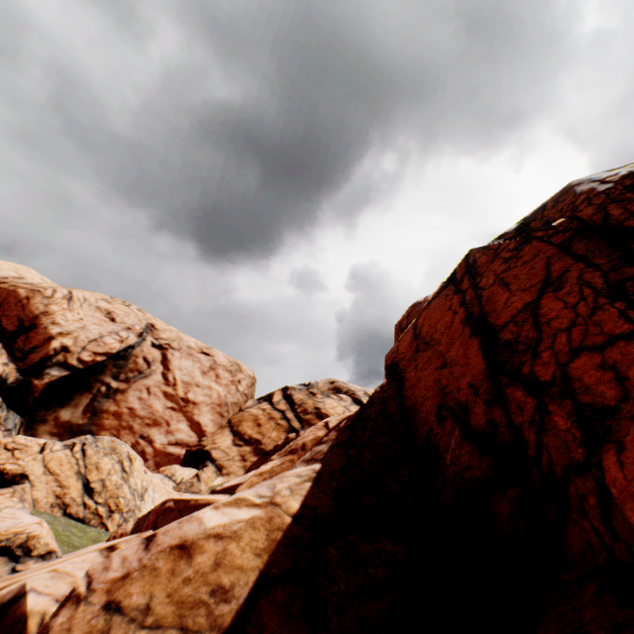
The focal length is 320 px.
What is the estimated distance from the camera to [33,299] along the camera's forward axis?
27.9m

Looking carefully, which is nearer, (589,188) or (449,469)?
(449,469)

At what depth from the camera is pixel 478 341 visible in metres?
9.90

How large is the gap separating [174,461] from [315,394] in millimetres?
16675

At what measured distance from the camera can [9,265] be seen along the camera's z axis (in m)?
36.2

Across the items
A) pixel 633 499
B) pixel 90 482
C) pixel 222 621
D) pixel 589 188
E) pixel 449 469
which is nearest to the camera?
pixel 633 499

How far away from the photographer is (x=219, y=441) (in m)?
33.4

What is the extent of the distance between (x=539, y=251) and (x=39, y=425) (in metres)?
37.2

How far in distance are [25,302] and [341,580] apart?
1330 inches

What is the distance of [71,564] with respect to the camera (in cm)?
932

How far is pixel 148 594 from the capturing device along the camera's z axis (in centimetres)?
591

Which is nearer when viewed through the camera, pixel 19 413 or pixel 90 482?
pixel 90 482

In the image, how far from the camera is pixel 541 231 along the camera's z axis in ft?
33.0

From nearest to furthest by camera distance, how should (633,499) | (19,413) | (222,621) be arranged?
(633,499), (222,621), (19,413)

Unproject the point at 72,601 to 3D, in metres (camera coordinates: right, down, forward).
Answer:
(-4.61, 5.38, 5.98)

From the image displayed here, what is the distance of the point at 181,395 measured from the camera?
34.8 meters

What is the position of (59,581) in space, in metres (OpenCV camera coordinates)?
(-6.95, 7.16, 8.57)

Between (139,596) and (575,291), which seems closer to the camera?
(139,596)

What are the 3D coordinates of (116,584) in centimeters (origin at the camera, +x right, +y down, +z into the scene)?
(-387, 517, 612)

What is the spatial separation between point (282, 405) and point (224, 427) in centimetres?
704

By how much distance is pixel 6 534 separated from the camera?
38.9 feet

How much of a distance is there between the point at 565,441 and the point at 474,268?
7098 millimetres

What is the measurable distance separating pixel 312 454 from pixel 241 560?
4.70 metres
